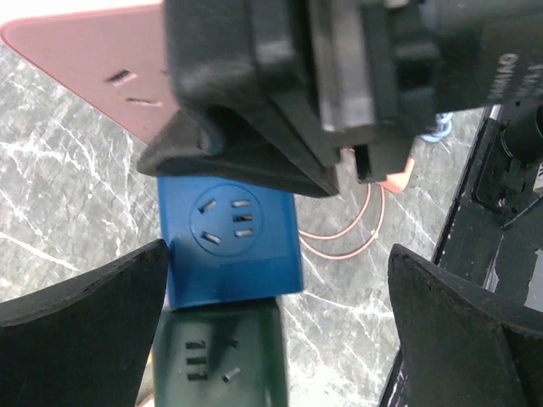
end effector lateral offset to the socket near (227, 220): Left 2.1 cm.
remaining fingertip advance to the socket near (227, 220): 0.9 cm.
